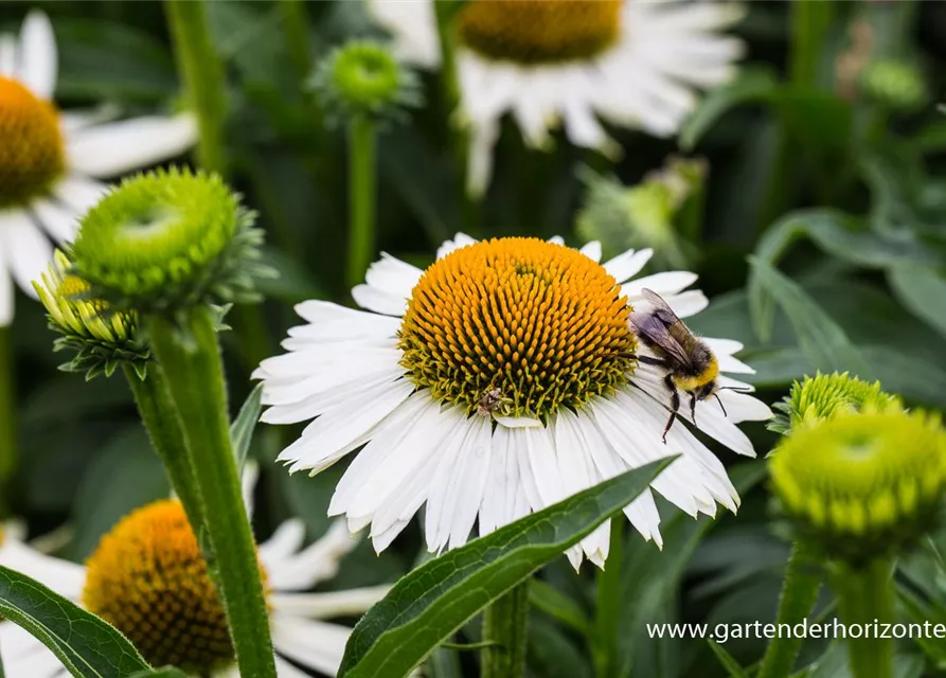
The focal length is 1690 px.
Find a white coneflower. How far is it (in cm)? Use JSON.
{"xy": [497, 392], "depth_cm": 23.5}
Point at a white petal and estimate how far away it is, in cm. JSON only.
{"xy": [343, 429], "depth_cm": 23.6}
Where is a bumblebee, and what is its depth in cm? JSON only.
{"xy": [676, 356], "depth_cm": 23.3}
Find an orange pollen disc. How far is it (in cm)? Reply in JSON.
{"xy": [517, 328], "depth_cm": 24.0}
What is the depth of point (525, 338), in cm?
23.9
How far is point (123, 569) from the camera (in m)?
0.269
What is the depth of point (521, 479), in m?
0.225
